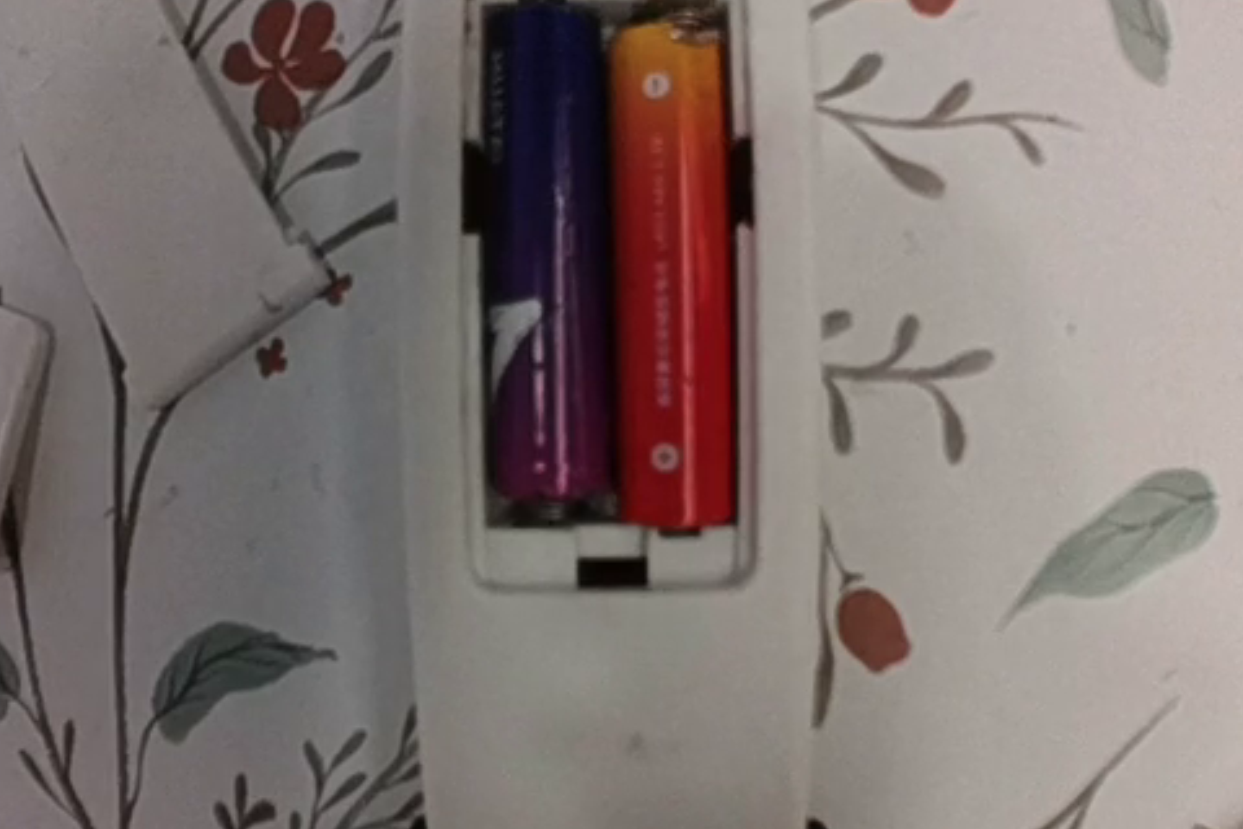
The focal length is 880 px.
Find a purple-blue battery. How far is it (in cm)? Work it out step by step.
Pixel: (545, 45)
Endpoints: (484, 259), (608, 258)
Apparent size = √((608 - 484)² + (259 - 258)²) = 124 px
Physical size ≈ 1.0 cm
Depth = focal length × physical size / apparent size = 880 × 1.0 / 124 = 7.1 cm
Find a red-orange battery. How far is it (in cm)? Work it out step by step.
Pixel: (677, 343)
Endpoints: (668, 19), (678, 529)
Apparent size = √((678 - 668)² + (529 - 19)²) = 510 px
Physical size ≈ 4.3 cm
Depth = focal length × physical size / apparent size = 880 × 4.3 / 510 = 7.4 cm
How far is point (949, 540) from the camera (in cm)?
9.2
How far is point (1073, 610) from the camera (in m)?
0.092
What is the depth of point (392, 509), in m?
0.093
